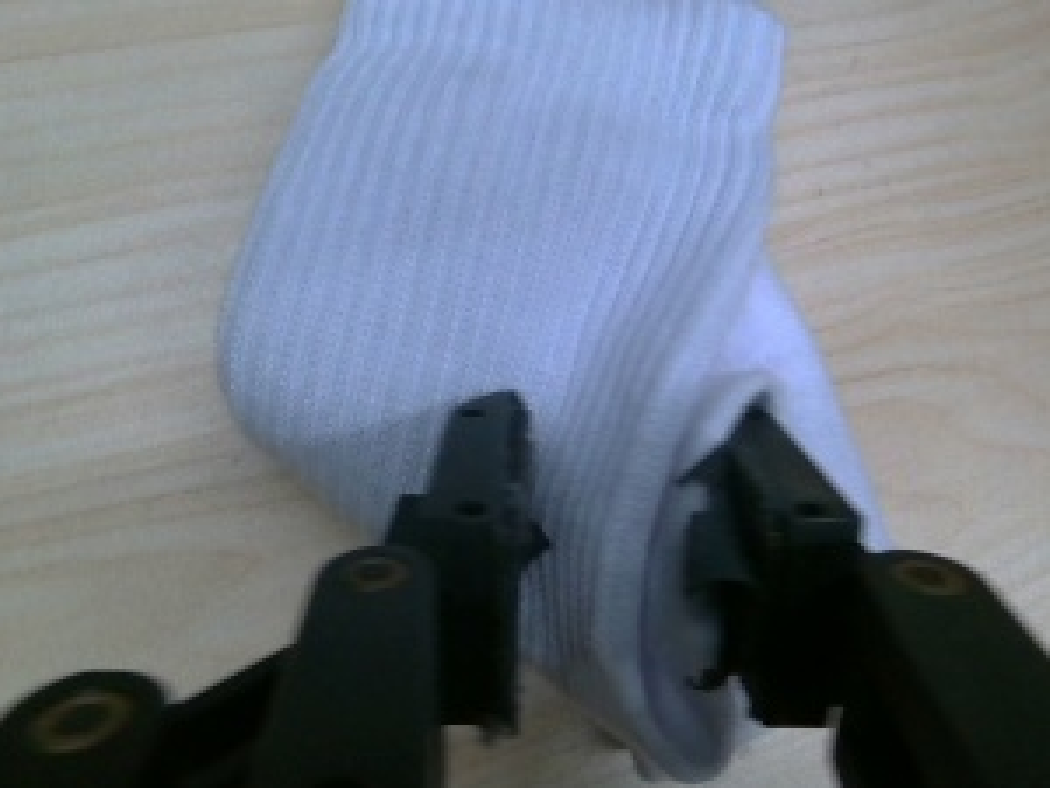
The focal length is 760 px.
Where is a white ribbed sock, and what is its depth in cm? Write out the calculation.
Position in the image: (505, 243)
Endpoints: (291, 131), (870, 492)
Apparent span = sqrt((870 - 291)**2 + (492 - 131)**2) = 682 px
True span ~ 9.1 cm
Depth = focal length * true span / apparent span = 760 * 9.1 / 682 = 10.1 cm
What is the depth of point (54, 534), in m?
0.113
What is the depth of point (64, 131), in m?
0.121
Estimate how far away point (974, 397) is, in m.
0.135
